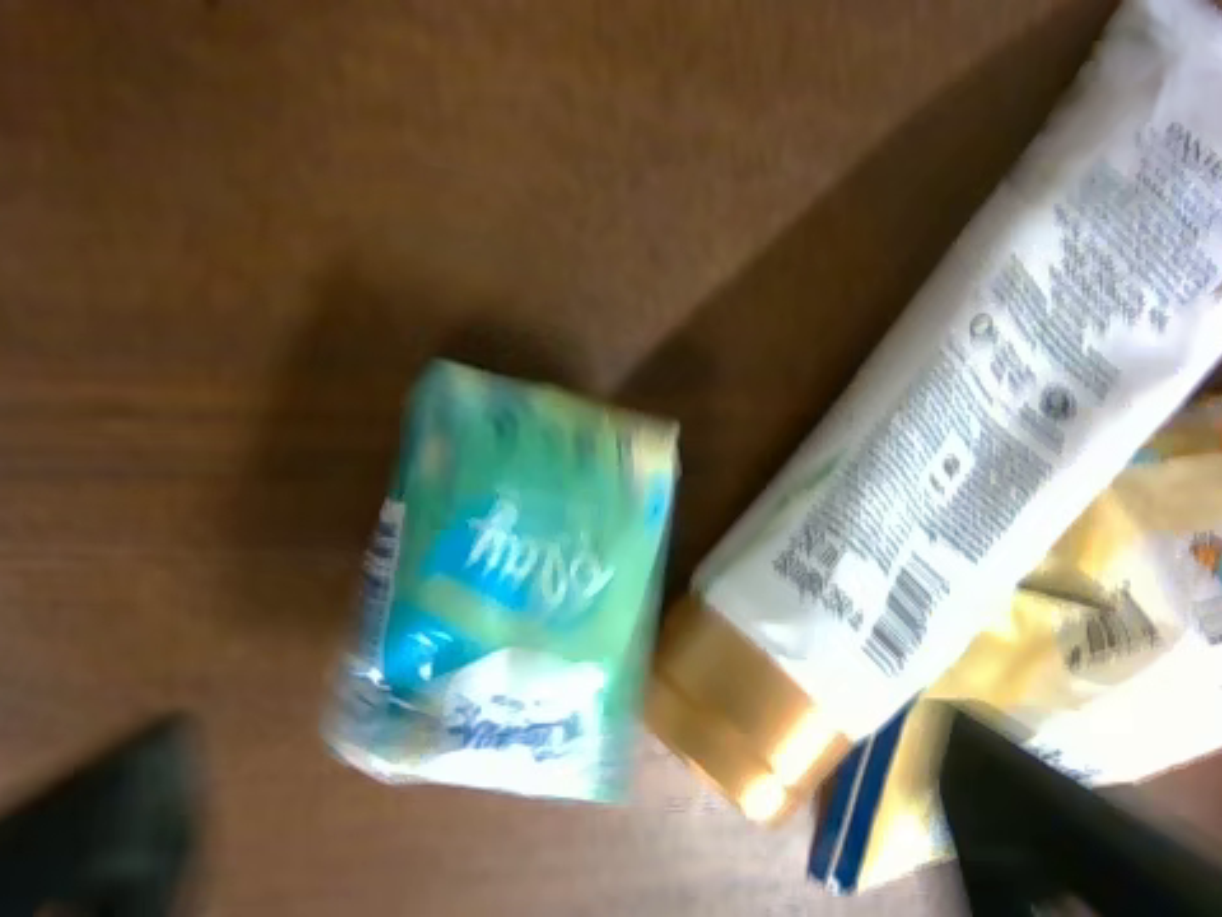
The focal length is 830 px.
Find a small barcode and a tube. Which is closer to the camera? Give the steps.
Small barcode: at (894, 640), depth ≈ 16.5 cm
Tube: at (1192, 179), depth ≈ 18.8 cm
Compare the depths: 16.5 < 18.8
Answer: small barcode
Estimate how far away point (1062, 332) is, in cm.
17.9
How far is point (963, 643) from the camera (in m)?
0.171
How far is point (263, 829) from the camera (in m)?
0.184
